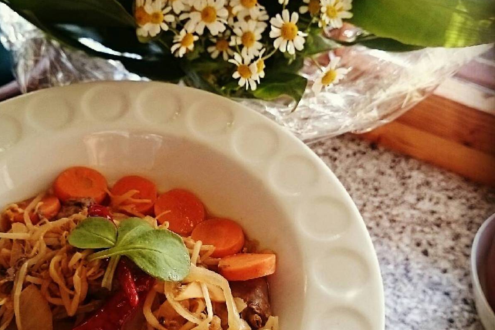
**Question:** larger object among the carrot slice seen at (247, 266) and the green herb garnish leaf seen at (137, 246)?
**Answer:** The green herb garnish leaf

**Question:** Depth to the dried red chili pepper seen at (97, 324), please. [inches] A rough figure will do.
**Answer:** About 17 inches

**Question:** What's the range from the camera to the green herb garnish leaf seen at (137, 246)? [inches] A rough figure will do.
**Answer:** About 17 inches

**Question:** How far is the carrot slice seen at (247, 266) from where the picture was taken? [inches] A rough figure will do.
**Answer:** About 18 inches

